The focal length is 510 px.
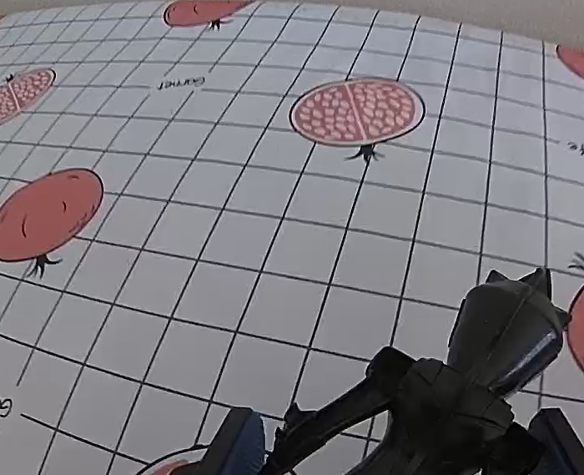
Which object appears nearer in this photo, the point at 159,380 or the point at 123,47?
the point at 159,380

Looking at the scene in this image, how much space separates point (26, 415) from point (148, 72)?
228 millimetres

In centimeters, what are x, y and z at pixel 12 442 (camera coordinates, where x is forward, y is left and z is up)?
(17.6, 11.9, -7.8)

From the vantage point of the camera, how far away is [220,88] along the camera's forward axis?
301mm

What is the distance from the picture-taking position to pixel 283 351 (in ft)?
0.620

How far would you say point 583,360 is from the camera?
170mm

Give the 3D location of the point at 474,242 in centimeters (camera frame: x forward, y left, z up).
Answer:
(21.1, -7.8, -0.2)

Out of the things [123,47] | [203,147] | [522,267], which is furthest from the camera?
[123,47]

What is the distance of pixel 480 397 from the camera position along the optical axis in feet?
0.318

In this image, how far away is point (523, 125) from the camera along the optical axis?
0.841 feet

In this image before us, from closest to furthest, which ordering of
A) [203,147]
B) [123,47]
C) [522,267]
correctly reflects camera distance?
[522,267], [203,147], [123,47]

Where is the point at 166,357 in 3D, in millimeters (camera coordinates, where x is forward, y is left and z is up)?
(193, 50, -45)

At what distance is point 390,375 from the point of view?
107mm

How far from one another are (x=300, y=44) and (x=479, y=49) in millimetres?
117

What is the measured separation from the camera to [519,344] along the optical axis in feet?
0.331

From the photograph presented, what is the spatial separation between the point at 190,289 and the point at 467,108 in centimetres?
17.6

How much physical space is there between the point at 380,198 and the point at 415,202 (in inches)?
0.63

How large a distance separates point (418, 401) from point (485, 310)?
25 mm

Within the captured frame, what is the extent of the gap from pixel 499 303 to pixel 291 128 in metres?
0.184

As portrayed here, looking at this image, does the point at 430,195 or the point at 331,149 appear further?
the point at 331,149

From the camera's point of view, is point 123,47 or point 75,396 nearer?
point 75,396

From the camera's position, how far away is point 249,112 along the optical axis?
28.2cm

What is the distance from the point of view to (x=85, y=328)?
0.206 meters
